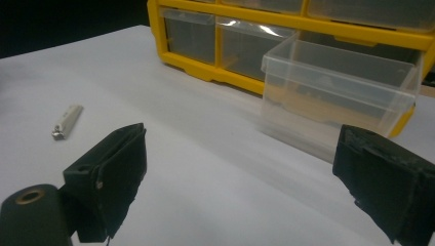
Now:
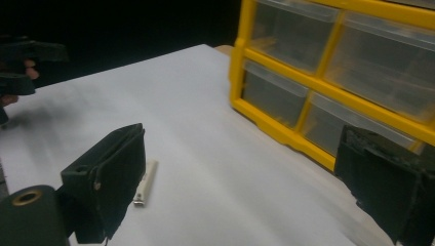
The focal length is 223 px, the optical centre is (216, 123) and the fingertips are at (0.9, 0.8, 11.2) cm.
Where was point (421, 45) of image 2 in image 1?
out of view
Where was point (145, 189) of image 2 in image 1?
[65, 123]
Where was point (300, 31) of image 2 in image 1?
out of view
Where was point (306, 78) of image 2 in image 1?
[209, 6]
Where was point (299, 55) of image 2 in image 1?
out of view
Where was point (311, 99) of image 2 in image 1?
[218, 24]
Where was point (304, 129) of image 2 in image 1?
[222, 60]
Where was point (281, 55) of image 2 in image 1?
out of view
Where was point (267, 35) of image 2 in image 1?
out of view
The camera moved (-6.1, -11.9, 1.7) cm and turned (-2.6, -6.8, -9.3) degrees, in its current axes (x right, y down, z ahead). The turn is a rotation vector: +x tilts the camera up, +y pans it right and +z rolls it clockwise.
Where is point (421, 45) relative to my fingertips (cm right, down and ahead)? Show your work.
Match in image 1: out of view, so can't triangulate
Estimated depth ≈ 19.8 cm
Right of the camera = (x - centre x) × depth / focal length = (421 - 216) × 19.8 / 223 = 18.2 cm
Down from the camera = (y - centre y) × depth / focal length = (45 - 123) × 19.8 / 223 = -6.9 cm
From the fingertips = (right, down, depth) - fingertips = (18.2, -6.9, 19.8) - (0.9, 0.8, 11.2) = (17.3, -7.7, 8.6) cm
Between the fingers? no
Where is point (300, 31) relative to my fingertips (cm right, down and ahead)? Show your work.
Match in image 1: out of view, so can't triangulate
Estimated depth ≈ 27.5 cm
Right of the camera ≈ 10.4 cm
Down from the camera ≈ -11.5 cm
From the fingertips = (right, down, depth) - fingertips = (10.4, -11.5, 27.5) - (0.9, 0.8, 11.2) = (9.5, -12.3, 16.3) cm
Between the fingers? no
